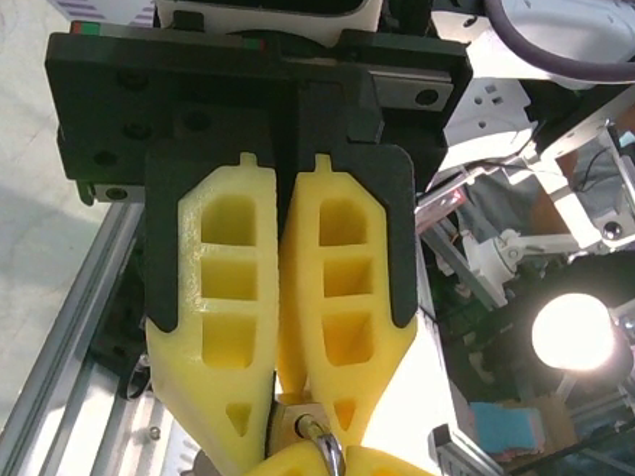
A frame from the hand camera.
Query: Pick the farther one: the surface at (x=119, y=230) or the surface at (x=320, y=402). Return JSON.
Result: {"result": "surface at (x=119, y=230)"}
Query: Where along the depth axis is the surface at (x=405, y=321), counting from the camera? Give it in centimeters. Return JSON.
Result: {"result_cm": 11.4}
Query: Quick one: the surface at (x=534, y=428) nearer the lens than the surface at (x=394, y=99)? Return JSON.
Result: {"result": false}
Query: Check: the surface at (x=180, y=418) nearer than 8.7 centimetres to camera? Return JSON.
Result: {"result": false}
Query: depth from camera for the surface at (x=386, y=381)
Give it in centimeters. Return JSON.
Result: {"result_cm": 11.2}
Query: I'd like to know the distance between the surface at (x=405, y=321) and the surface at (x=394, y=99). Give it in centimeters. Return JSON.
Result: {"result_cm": 6.3}
